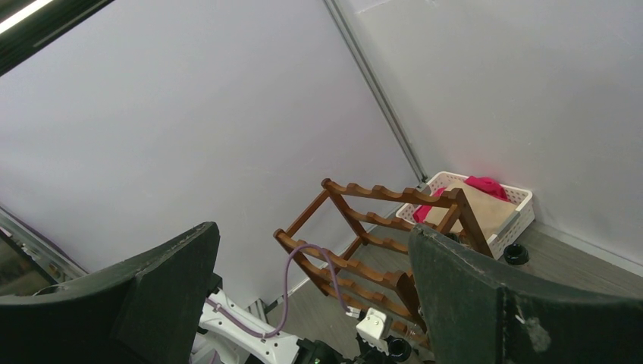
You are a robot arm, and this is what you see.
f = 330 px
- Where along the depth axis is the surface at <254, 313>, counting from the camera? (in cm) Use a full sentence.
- The depth of the surface at <254, 313> is 109.3 centimetres.
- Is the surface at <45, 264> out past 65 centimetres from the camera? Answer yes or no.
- Yes
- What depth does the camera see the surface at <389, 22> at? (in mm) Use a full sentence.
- Relative to the camera, the surface at <389, 22> sits at a depth of 791 millimetres.
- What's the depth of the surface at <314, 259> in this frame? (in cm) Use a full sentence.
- Relative to the camera, the surface at <314, 259> sits at a depth of 113.6 centimetres.
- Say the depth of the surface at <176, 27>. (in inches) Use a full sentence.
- The distance from the camera to the surface at <176, 27> is 32.7 inches.
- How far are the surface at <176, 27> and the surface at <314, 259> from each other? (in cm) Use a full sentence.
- The distance separating the surface at <176, 27> and the surface at <314, 259> is roughly 80.6 centimetres.
